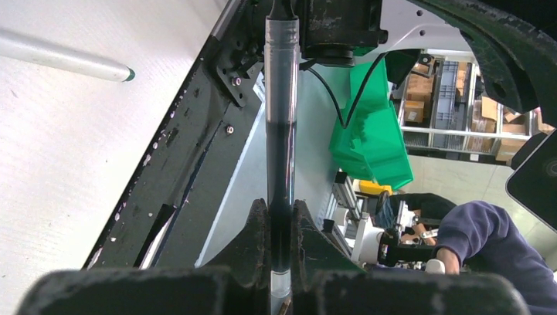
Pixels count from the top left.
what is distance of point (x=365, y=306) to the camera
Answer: Maybe 3.1 cm.
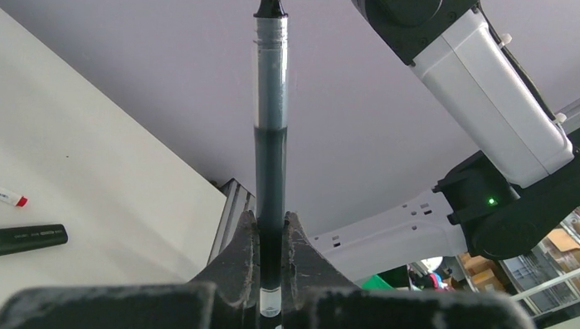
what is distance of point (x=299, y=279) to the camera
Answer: Maybe 7.9 cm.
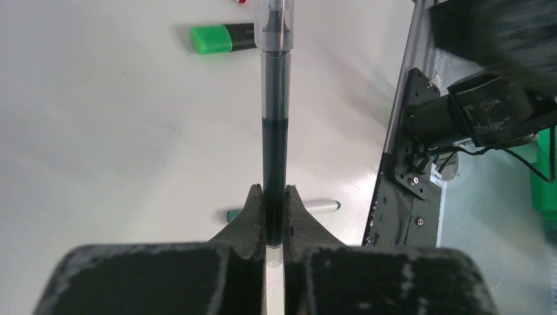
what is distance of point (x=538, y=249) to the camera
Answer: Maybe 52.5 cm.
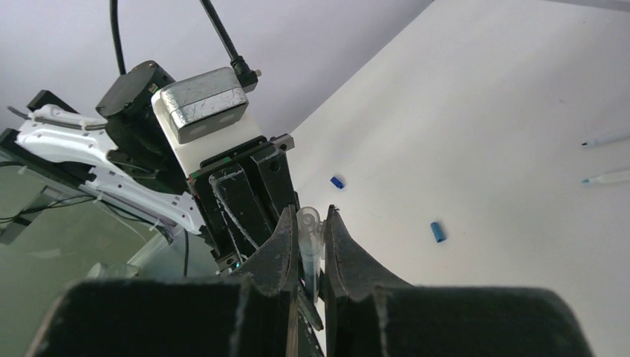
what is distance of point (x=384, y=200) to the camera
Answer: Maybe 57.2 cm.
